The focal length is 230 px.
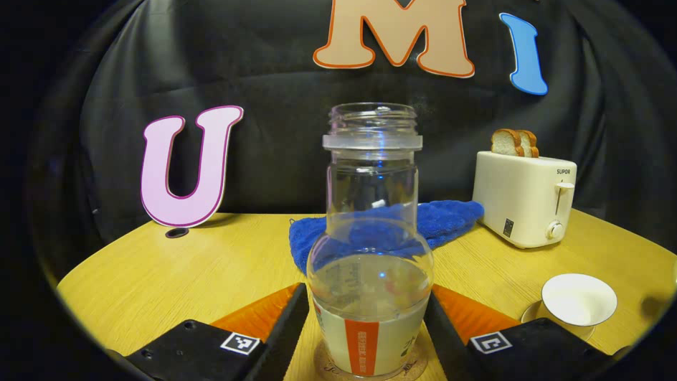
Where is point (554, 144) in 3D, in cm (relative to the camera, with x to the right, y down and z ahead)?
(58.9, -14.7, 41.1)

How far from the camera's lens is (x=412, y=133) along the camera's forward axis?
0.09 meters

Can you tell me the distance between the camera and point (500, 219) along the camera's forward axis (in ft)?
1.02

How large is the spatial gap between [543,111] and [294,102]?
639 mm

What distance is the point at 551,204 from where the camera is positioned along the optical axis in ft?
0.73

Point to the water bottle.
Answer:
[371, 269]

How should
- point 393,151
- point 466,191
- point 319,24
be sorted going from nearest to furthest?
point 393,151, point 319,24, point 466,191

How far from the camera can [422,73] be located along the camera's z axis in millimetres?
383

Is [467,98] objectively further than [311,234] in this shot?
Yes

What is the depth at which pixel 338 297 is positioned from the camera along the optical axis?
0.303 feet

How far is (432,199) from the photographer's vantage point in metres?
0.48

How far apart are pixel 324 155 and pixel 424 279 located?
14.72 inches

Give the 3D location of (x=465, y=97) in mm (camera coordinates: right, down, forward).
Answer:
(268, -231, 400)

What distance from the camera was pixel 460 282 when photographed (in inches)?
8.69

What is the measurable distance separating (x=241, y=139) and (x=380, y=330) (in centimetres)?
45.0

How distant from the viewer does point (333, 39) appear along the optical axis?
35.4 centimetres

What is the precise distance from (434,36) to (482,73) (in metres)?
0.14

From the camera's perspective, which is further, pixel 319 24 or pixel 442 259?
pixel 319 24
